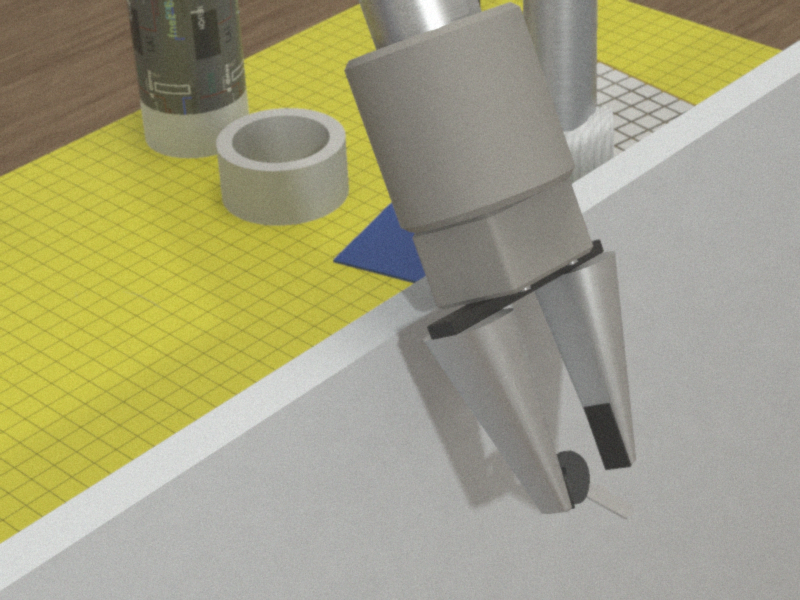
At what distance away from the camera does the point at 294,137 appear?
56.71 inches

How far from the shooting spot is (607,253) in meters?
0.763

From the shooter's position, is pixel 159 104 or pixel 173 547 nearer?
pixel 173 547

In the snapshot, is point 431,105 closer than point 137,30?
Yes

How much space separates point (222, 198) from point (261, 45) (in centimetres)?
208.2

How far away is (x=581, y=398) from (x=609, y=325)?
1.38 inches

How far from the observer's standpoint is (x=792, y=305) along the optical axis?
1023mm

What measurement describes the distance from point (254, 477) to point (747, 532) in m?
0.467

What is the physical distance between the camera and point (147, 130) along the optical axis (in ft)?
4.884

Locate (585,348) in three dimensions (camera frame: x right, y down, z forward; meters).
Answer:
(0.077, 0.020, 0.754)

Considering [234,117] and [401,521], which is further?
[234,117]

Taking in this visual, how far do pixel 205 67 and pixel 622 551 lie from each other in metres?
0.624

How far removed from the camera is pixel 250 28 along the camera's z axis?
351.9cm

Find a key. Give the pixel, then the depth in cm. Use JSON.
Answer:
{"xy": [584, 487], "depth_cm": 74.2}

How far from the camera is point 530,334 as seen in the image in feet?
2.714

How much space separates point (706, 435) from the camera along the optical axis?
3.284ft

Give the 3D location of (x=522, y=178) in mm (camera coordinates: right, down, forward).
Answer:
(47, -47, 696)

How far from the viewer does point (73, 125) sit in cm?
321.6
